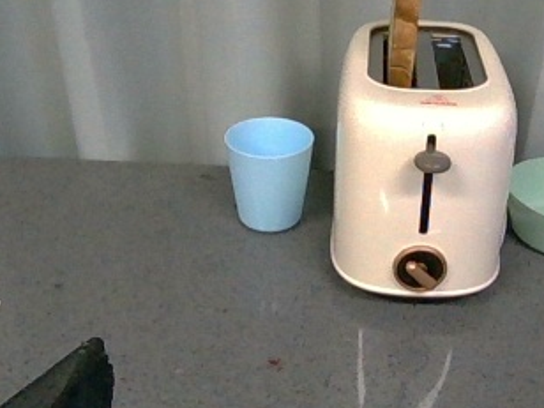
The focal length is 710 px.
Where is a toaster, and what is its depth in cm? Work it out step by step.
Location: (426, 149)
Opposite edges: (336, 153), (510, 166)
Apparent span = √((510 - 336)² + (166 - 153)²) = 174 px
Actual span ≈ 12.5 cm
Distance from the camera = focal length × actual span / apparent span = 710 × 12.5 / 174 = 51.0 cm
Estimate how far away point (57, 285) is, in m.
0.567
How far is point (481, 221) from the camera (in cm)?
51.6
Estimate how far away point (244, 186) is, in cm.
61.9
